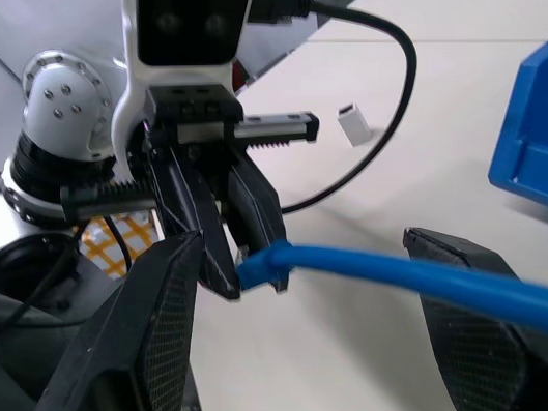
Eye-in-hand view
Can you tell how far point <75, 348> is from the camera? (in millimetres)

60

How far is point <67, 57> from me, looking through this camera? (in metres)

0.220

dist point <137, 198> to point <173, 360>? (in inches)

4.6

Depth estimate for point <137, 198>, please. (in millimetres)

177

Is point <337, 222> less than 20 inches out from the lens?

yes

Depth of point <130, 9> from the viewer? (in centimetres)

13.6

